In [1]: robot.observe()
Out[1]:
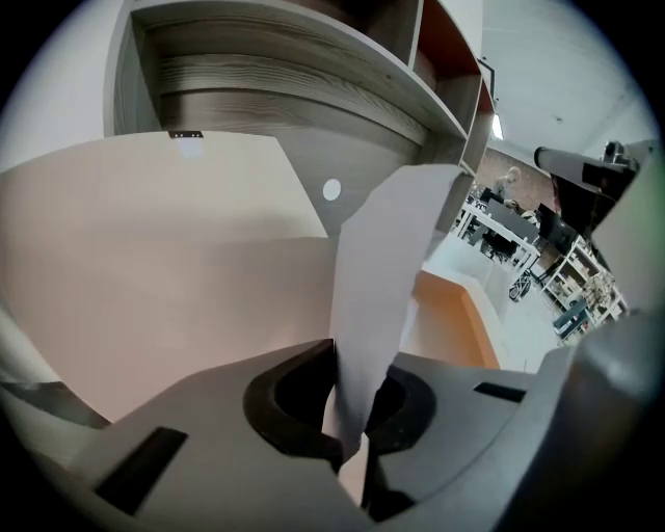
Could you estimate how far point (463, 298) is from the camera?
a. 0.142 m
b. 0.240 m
b.
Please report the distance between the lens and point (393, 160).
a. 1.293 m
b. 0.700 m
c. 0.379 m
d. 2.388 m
c.
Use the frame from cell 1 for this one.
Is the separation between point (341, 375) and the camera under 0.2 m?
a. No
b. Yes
b.
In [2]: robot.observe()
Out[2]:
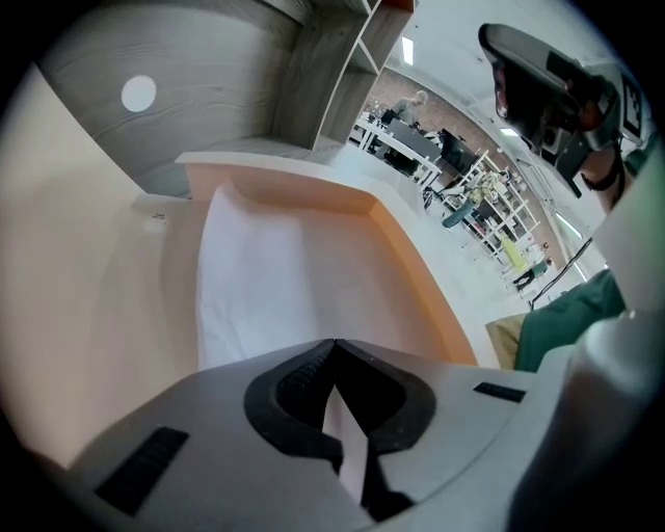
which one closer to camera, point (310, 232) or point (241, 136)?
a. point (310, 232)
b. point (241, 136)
a.
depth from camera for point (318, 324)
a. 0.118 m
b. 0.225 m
a.
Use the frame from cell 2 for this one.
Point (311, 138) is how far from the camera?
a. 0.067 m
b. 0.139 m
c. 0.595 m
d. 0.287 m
d.
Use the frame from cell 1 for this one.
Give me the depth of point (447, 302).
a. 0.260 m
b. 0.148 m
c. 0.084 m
a.
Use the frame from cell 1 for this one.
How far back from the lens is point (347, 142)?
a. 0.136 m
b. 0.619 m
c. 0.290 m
c.
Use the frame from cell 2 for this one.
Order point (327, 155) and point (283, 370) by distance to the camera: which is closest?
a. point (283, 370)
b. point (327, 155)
a.
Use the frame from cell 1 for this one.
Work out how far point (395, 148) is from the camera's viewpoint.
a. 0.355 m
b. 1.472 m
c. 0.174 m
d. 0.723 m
a.
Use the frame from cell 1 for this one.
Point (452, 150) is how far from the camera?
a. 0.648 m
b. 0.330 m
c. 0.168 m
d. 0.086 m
b.
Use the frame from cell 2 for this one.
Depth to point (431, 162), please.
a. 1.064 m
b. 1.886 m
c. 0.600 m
b.
